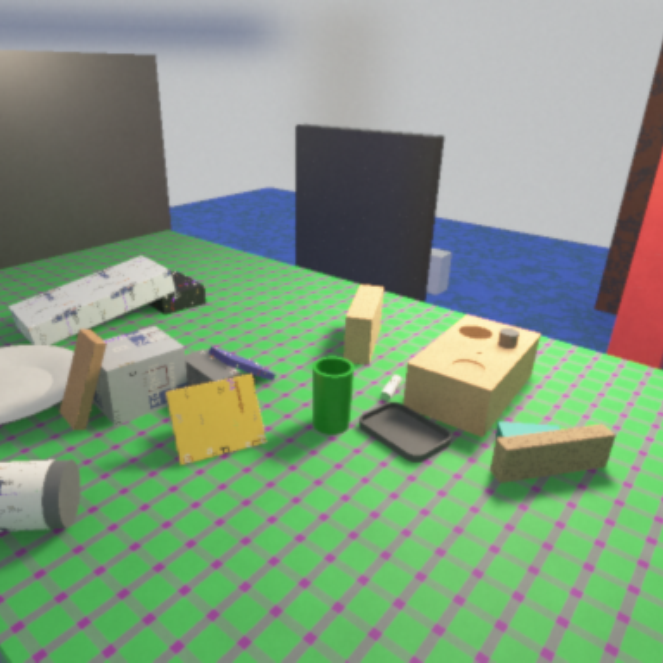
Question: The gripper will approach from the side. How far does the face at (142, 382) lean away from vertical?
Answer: approximately 0°

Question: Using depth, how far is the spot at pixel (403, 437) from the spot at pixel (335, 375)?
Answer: approximately 11.6 cm

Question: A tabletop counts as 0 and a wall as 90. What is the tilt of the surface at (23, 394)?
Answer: approximately 1°

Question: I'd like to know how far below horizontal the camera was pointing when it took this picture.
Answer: approximately 25°

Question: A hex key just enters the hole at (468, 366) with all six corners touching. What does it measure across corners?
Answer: approximately 4.2 cm

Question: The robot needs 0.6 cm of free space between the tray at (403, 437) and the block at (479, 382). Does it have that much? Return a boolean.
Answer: true

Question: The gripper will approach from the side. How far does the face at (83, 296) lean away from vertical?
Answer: approximately 81°

